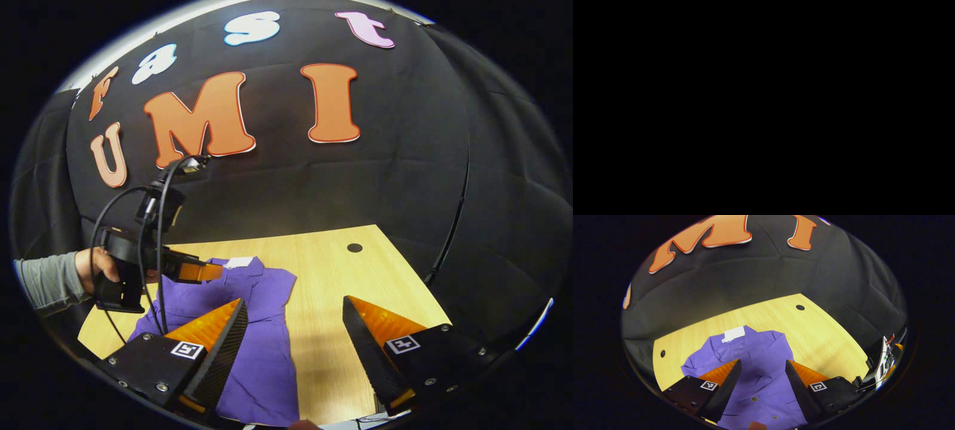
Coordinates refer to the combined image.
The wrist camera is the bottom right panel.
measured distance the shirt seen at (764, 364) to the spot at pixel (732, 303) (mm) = 339
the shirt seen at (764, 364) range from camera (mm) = 294
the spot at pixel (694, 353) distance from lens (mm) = 310
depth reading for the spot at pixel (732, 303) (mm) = 434
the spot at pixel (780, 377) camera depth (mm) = 252
